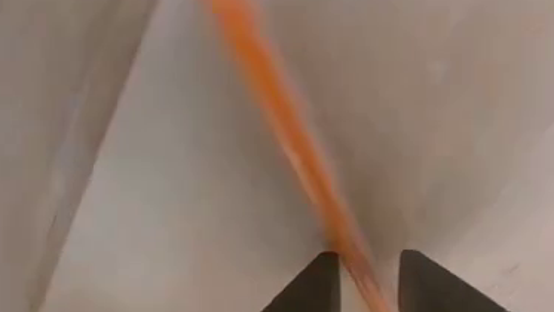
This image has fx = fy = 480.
[request] what correction lines the end effector up with the thin orange stick at (277, 112)? horizontal and vertical
[reply] left: 2.0 cm / up: 3.8 cm
[request] Give me the range from the camera to the thin orange stick at (277, 112).
[reply] 8.9 cm
